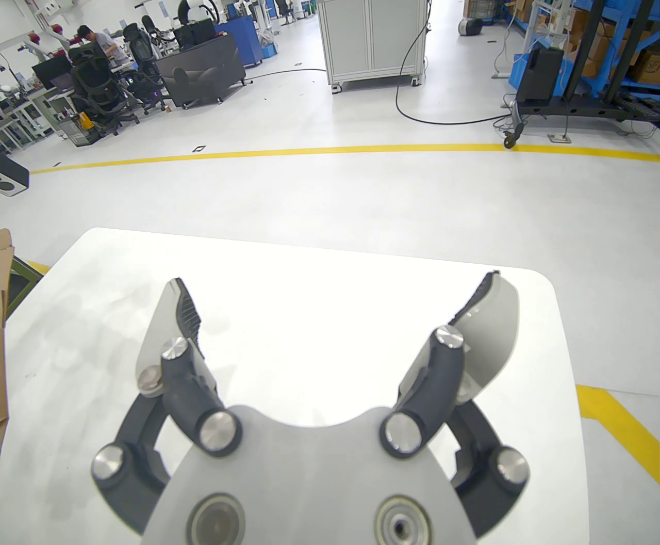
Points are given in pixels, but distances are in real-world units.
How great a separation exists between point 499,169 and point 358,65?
5.594ft

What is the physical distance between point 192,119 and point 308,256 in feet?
10.412

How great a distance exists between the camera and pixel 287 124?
2183 millimetres

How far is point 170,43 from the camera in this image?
277.8 cm

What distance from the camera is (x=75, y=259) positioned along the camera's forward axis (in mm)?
566

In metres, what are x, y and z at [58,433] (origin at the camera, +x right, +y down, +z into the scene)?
(-0.383, 0.249, 0.325)

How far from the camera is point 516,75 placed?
191.3 centimetres

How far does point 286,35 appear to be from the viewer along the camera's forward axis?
193.52 inches

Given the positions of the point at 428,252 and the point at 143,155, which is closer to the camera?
the point at 428,252

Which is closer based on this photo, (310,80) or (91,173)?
(91,173)

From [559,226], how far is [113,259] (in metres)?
1.662

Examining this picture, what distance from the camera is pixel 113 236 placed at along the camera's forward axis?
589 mm

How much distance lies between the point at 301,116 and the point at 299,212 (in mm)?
1358

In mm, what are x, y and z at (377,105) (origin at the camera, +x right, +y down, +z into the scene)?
(521, -1431, 2144)

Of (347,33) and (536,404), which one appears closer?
(536,404)

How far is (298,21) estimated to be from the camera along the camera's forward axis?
18.137ft

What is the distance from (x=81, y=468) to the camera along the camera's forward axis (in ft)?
0.961
